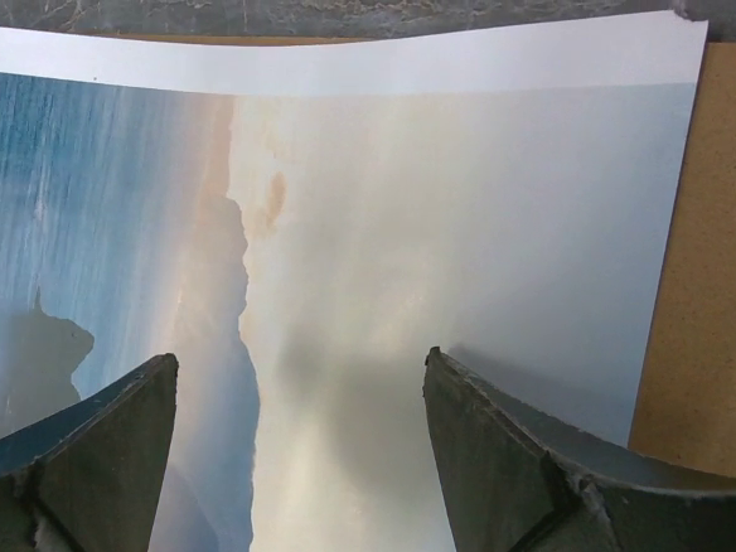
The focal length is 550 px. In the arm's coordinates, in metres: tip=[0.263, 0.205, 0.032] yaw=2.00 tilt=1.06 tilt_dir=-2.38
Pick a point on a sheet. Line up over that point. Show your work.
Sheet: pixel (73, 204)
Going straight down, the gripper lands at: (336, 363)
Offset right in the image: about -0.127 m
Offset up in the image: about 0.067 m
Image right, in the arm's axes = (cos(yaw), sin(yaw)) = (cos(2.00), sin(2.00)) = (-0.416, 0.909)
Image up, in the arm's axes = (-sin(yaw), cos(yaw)) = (-0.909, -0.416)
Move = offset right * image right + offset up * image up = -0.127 * (-0.416, 0.909) + 0.067 * (-0.909, -0.416) = (-0.008, -0.143) m
Target = tip + move = (0.263, 0.205) + (-0.008, -0.143) = (0.255, 0.062) m
Distance to move = sqrt((-0.008)^2 + (-0.143)^2) = 0.143 m
Lined up before the move (within 0.02 m)? 0.143 >= 0.02, so no
